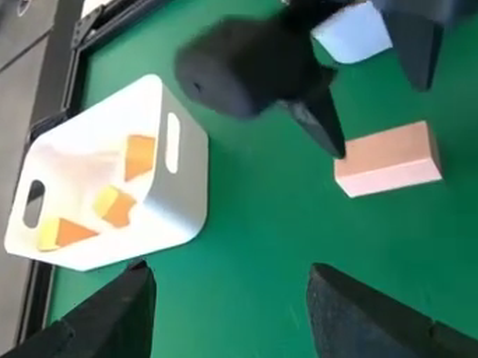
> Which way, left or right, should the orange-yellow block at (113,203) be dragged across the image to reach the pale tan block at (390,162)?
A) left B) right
B)
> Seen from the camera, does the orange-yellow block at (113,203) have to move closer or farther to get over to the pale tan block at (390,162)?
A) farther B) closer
B)
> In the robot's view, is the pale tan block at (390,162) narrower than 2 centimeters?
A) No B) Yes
A)
